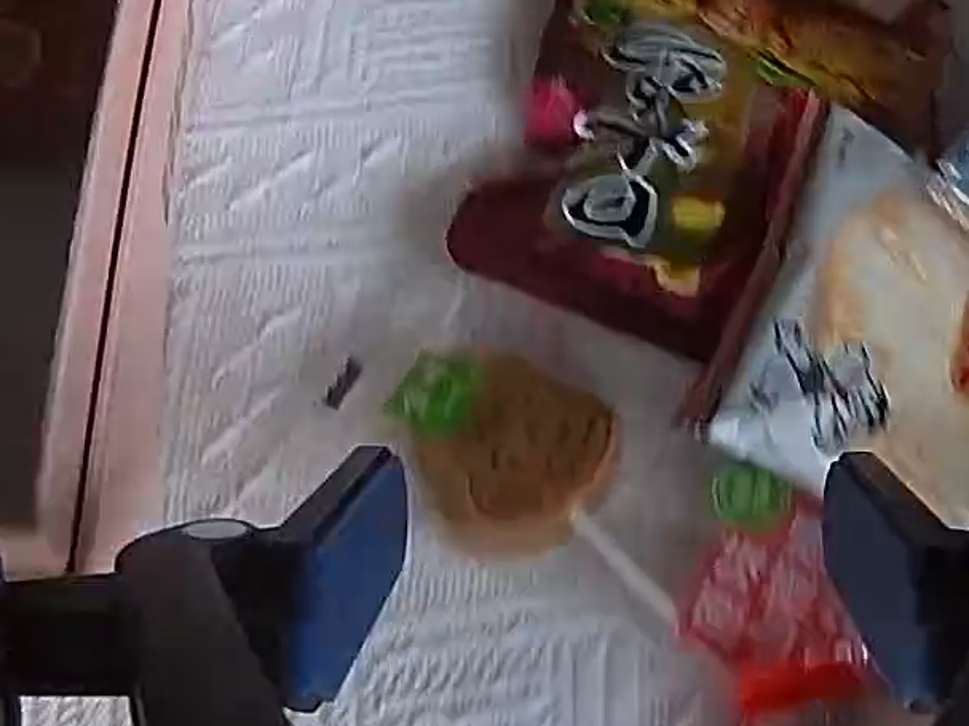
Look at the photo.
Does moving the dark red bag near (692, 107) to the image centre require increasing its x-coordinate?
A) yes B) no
B
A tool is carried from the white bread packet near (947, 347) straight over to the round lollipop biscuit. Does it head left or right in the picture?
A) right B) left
B
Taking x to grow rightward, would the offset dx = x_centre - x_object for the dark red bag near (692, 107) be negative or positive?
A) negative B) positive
A
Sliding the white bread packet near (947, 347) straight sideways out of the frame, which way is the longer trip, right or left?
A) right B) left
B
